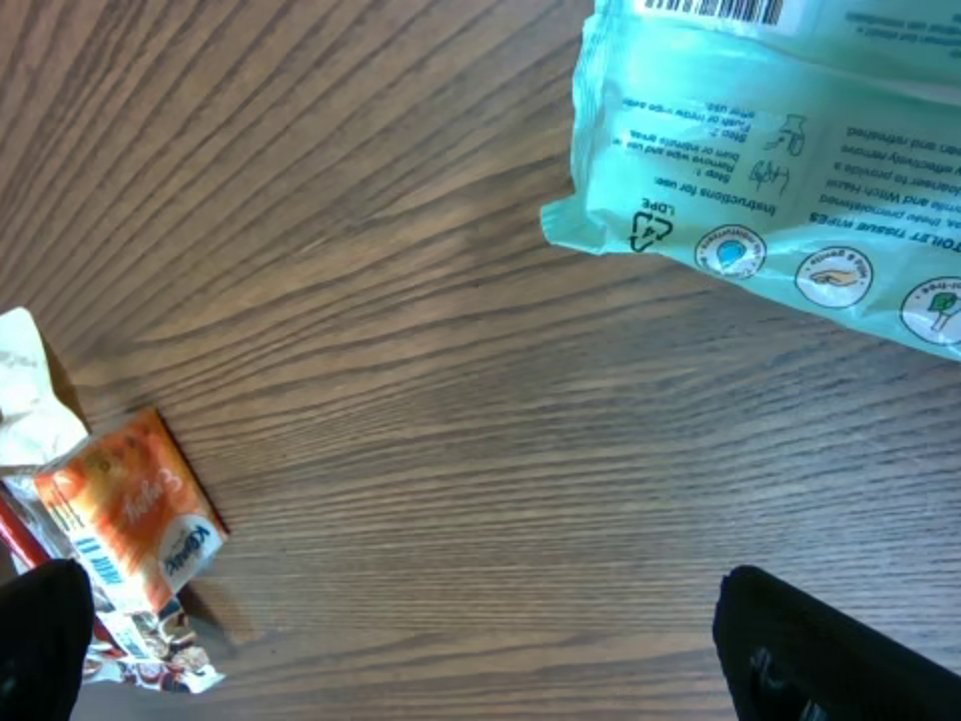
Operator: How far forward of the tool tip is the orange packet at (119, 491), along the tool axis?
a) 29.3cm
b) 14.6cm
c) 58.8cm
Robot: b) 14.6cm
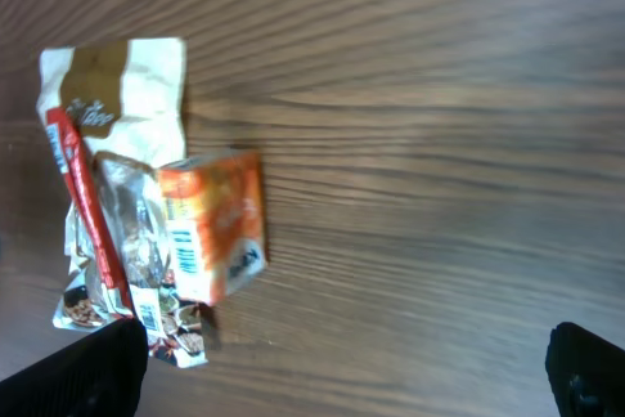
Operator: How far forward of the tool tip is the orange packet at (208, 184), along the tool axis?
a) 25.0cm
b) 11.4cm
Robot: b) 11.4cm
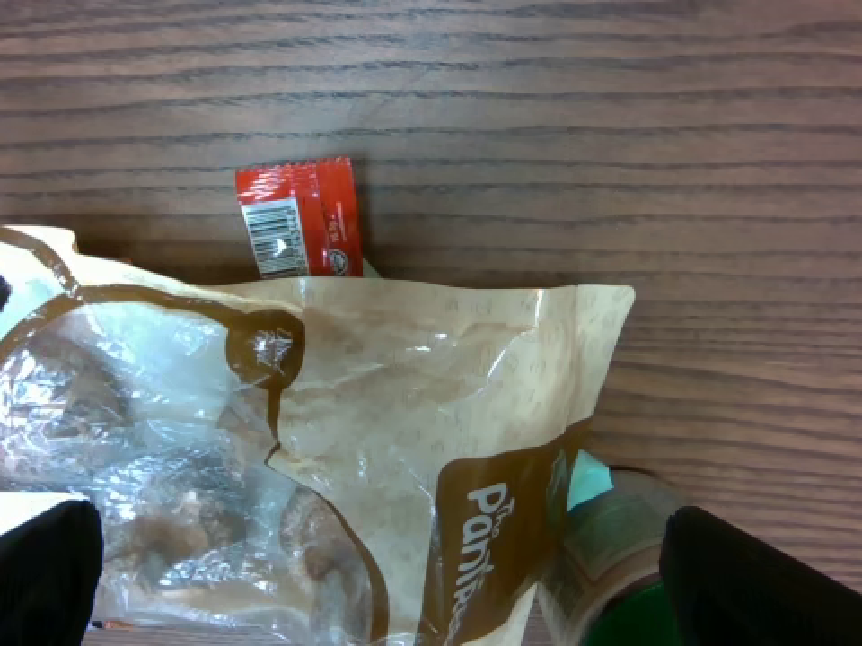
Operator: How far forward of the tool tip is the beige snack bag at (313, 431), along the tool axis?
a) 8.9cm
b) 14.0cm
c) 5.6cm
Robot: c) 5.6cm
